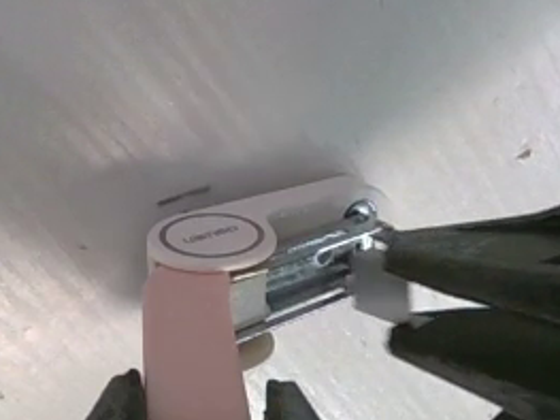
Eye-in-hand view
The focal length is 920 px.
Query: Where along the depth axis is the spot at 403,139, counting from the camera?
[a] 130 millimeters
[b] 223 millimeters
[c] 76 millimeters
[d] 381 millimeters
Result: [b] 223 millimeters
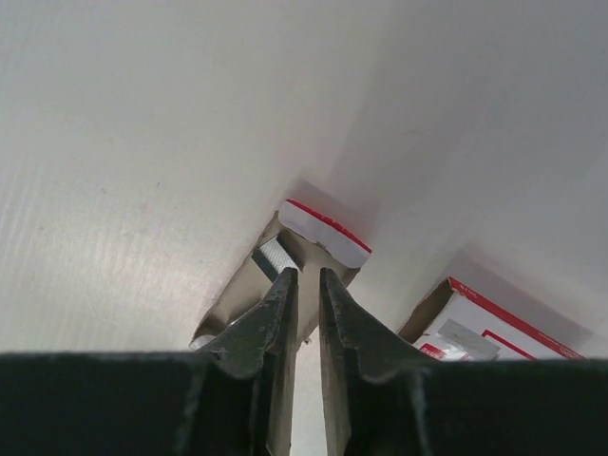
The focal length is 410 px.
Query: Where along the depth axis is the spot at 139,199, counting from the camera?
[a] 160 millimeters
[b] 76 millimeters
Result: [a] 160 millimeters
